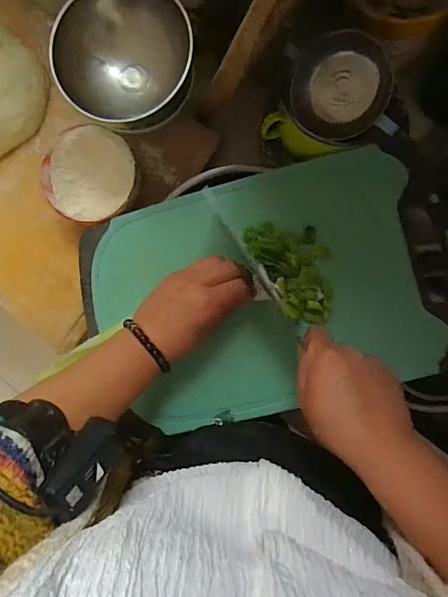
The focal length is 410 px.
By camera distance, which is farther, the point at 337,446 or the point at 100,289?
the point at 100,289

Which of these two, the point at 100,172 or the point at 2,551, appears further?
the point at 100,172

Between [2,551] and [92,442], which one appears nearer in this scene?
[2,551]

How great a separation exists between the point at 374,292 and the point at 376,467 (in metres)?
0.22

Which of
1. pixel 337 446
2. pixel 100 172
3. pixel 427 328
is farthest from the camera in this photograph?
pixel 100 172

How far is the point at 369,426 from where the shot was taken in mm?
335

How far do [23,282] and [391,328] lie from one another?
18.82 inches

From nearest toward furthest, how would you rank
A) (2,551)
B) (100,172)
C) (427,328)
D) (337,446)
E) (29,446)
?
(2,551), (29,446), (337,446), (427,328), (100,172)

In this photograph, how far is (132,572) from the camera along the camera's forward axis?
200 mm

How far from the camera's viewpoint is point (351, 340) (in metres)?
0.49

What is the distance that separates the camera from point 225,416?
48.1 cm

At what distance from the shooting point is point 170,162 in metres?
0.54

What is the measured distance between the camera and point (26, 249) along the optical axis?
554mm

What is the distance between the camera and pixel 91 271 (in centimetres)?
48.4

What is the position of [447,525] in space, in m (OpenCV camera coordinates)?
(0.159, 0.162, 0.298)

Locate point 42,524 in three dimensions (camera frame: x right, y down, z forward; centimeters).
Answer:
(-12.8, 15.9, 27.8)

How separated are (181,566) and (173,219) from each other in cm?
35.7

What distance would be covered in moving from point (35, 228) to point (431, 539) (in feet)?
1.83

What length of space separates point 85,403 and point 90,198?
283 millimetres

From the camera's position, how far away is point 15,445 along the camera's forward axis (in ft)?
0.93

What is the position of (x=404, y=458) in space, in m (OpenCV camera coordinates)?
(0.142, 0.126, 0.326)

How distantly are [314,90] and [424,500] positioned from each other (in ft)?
1.42

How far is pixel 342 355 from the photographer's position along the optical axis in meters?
0.36
